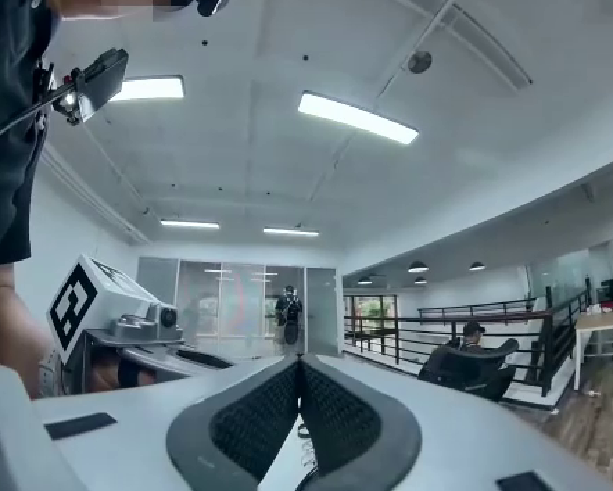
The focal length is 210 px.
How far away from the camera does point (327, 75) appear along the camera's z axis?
80.75 inches

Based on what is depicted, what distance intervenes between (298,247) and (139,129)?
14.217ft

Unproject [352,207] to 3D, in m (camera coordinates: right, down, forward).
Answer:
(1.166, -0.959, 5.146)

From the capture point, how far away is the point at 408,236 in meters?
3.602

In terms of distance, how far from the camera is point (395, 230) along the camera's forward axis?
3.926 metres

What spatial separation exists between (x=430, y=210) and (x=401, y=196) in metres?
0.777

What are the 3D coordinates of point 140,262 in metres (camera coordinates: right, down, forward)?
(-4.258, 0.426, 4.504)

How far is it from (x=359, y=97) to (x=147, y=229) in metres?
5.623

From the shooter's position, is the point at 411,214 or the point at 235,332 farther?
the point at 235,332

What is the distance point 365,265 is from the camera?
190.51 inches

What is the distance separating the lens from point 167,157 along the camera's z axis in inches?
126.24

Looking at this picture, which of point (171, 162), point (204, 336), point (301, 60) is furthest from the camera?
point (204, 336)

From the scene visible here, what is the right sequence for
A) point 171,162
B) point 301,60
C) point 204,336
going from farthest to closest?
1. point 204,336
2. point 171,162
3. point 301,60

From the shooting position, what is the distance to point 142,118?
7.658 feet

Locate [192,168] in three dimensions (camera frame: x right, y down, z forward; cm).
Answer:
(-218.1, -148.9, 357.5)

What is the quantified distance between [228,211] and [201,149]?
7.033 feet

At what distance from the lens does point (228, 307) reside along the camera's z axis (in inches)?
190.08

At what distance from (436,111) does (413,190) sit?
143.4 centimetres

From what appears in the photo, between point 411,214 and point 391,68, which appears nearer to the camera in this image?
point 391,68

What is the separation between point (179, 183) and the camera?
156.49 inches

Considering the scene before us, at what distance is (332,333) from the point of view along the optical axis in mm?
5306

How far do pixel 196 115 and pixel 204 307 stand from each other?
4133 mm

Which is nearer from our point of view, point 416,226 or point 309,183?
point 416,226
